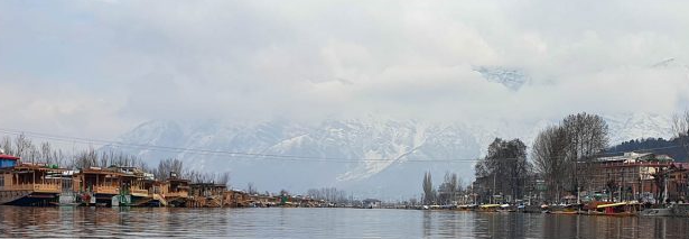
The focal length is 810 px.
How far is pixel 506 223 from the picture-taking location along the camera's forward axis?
2300 inches

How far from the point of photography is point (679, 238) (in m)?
35.2

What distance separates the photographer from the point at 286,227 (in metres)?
44.0

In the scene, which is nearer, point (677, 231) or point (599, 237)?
point (599, 237)

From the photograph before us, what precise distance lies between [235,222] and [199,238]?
20.2 meters

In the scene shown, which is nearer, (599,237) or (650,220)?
(599,237)

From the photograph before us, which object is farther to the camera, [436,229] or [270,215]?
[270,215]

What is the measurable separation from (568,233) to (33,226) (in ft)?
81.5

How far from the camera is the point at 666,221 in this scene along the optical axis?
2702 inches

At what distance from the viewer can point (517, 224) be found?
55.6 meters

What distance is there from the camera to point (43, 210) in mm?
70577

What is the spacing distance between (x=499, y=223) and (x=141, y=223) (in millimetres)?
26589

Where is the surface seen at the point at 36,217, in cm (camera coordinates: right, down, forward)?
(-1855, 590, 4974)

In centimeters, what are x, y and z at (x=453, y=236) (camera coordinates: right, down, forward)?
(480, 514, 3546)

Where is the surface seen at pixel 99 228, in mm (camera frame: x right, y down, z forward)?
(-10728, 4775, 35985)

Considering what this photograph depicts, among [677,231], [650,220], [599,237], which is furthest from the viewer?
[650,220]

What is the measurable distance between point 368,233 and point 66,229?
1310 cm

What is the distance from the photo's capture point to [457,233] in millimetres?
37995

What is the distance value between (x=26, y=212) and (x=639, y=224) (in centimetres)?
4486

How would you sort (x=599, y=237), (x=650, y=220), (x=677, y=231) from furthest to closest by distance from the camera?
(x=650, y=220), (x=677, y=231), (x=599, y=237)

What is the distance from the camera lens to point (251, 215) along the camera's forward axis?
237 feet

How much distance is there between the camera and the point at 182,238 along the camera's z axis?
29.3m

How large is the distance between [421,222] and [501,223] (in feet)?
20.5
